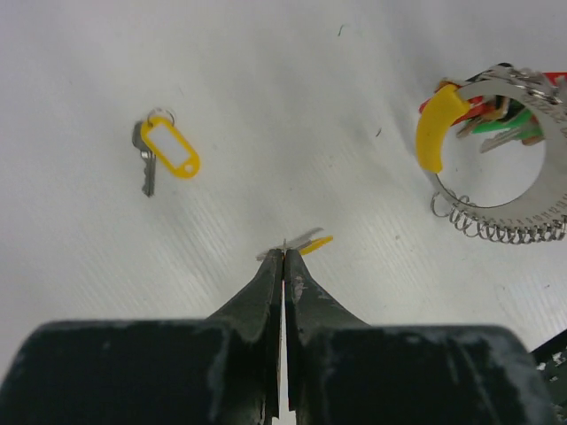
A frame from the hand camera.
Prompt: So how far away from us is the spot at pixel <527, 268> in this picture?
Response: Around 28.2 cm.

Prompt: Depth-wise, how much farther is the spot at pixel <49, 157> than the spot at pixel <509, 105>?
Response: Something like 7.0 cm.

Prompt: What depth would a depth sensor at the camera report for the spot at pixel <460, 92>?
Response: Close to 16.6 cm.

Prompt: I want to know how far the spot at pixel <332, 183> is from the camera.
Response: Roughly 25.6 cm.

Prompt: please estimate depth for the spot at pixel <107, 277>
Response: That's 24.5 cm.

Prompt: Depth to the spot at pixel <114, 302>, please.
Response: 24.8 cm from the camera.

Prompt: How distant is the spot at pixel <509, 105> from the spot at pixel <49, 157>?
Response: I get 27.8 cm.

